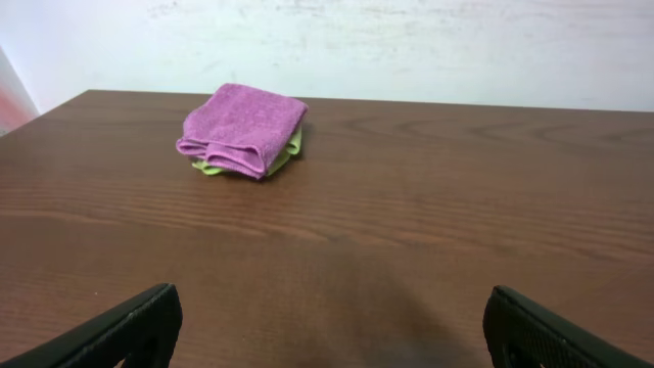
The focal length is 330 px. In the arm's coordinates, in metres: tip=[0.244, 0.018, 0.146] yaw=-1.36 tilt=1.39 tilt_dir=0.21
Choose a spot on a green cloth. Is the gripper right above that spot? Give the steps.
Green cloth: pixel (291, 149)
Going straight down, the gripper lands: below the image
Error right in the image ≈ -0.048 m
Error up in the image ≈ 0.304 m
Image right, in the arm's axes = (cos(yaw), sin(yaw)) = (cos(-1.36), sin(-1.36)) = (0.209, -0.978)
Image up, in the arm's axes = (-sin(yaw), cos(yaw)) = (0.978, 0.209)
Move = error right × image right + error up × image up = -0.048 × (0.209, -0.978) + 0.304 × (0.978, 0.209) = (0.287, 0.110) m
New position = tip + move = (0.244, 0.018) + (0.287, 0.110) = (0.531, 0.128) m
Distance to move = √(0.287² + 0.110²) = 0.307 m
Lined up (within 0.02 m)? 0.307 ≥ 0.02, so no
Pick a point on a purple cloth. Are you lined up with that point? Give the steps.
Purple cloth: pixel (239, 128)
Going straight down, the gripper lands: below the image
Error right in the image ≈ -0.108 m
Error up in the image ≈ 0.302 m
Image right, in the arm's axes = (cos(yaw), sin(yaw)) = (cos(-1.36), sin(-1.36)) = (0.209, -0.978)
Image up, in the arm's axes = (-sin(yaw), cos(yaw)) = (0.978, 0.209)
Move = error right × image right + error up × image up = -0.108 × (0.209, -0.978) + 0.302 × (0.978, 0.209) = (0.273, 0.169) m
New position = tip + move = (0.244, 0.018) + (0.273, 0.169) = (0.517, 0.187) m
Distance to move = √(0.273² + 0.169²) = 0.321 m
Lined up (within 0.02 m)? 0.321 ≥ 0.02, so no
